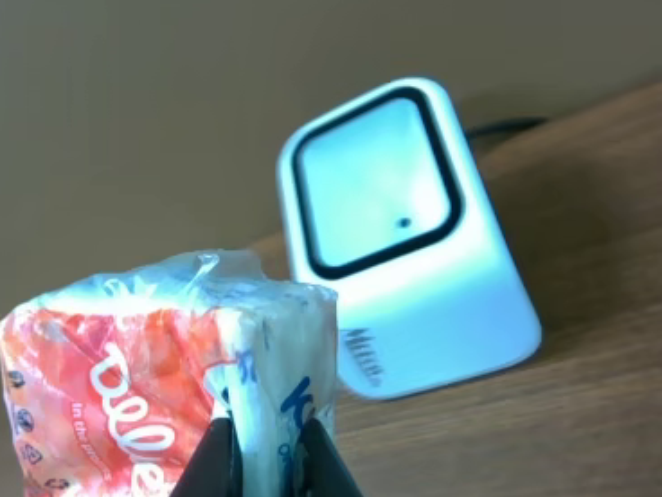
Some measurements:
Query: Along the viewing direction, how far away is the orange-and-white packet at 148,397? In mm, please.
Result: 106
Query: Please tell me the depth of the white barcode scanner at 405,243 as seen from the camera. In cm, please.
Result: 25.6
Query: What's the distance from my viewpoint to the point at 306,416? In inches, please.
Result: 3.7
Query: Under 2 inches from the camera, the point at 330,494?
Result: No.
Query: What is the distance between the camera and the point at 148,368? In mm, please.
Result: 105
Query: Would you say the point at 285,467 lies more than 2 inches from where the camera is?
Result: Yes.
